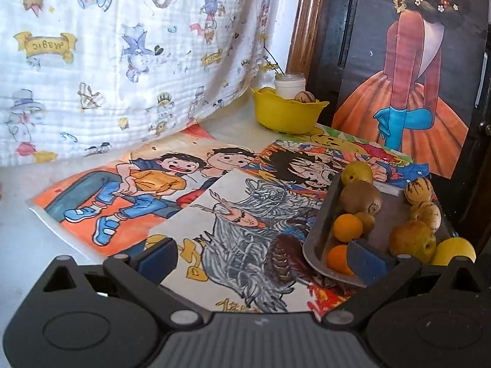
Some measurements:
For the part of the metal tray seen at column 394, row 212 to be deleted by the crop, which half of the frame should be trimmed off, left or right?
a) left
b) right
b)
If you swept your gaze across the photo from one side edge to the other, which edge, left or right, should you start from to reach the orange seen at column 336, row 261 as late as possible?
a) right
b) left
b)
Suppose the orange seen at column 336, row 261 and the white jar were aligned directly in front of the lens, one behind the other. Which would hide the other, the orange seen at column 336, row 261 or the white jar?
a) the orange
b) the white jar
a)
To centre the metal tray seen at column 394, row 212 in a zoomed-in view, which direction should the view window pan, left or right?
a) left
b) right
b)
